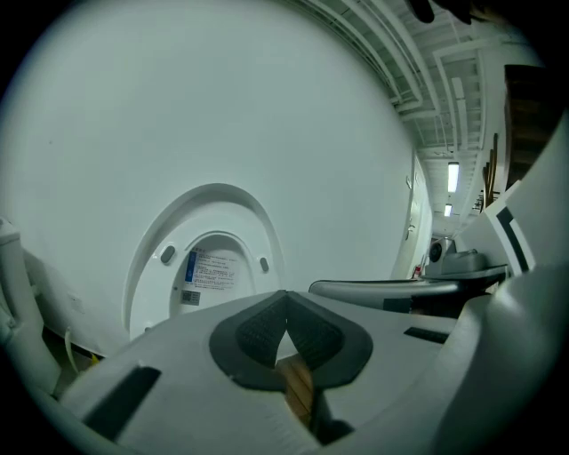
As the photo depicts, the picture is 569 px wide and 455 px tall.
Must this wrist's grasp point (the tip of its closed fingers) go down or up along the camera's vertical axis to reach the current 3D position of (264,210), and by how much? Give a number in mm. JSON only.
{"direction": "up", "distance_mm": 95}

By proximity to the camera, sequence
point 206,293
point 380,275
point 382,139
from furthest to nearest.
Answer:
point 380,275
point 382,139
point 206,293

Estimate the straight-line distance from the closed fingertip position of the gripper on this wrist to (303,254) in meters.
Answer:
0.442

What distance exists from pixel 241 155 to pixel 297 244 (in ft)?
1.210

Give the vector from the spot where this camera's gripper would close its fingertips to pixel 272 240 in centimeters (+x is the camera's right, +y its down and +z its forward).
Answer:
(-4.4, -0.6, 29.2)

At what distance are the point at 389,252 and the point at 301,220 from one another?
1.148 metres

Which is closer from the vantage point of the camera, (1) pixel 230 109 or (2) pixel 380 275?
(1) pixel 230 109

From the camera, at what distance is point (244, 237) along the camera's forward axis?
374mm

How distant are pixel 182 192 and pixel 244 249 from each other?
8.81 inches

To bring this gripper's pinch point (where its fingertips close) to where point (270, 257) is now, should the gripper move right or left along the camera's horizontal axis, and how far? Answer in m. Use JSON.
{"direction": "left", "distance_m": 0.050}

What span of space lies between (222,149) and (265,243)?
29.9 centimetres

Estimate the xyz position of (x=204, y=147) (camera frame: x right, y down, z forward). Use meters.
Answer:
(-0.209, -0.203, 0.295)

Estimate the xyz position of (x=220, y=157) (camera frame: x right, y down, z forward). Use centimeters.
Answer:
(-17.2, -18.2, 32.1)

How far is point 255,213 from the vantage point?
395 mm

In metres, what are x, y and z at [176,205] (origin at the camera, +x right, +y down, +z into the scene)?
(-0.248, -0.044, 0.258)

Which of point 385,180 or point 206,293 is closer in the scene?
point 206,293

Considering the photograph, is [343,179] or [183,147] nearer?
[183,147]

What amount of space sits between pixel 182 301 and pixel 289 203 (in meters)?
0.435

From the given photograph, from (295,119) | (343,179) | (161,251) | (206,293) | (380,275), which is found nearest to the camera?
(161,251)

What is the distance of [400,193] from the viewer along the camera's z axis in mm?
1057

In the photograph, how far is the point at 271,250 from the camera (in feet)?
1.339

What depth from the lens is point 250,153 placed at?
1.187 feet

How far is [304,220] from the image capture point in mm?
512

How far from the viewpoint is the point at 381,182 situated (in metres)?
0.809

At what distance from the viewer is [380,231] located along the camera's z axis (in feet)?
2.937

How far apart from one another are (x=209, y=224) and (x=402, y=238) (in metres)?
1.844

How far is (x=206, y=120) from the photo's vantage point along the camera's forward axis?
28.1 cm
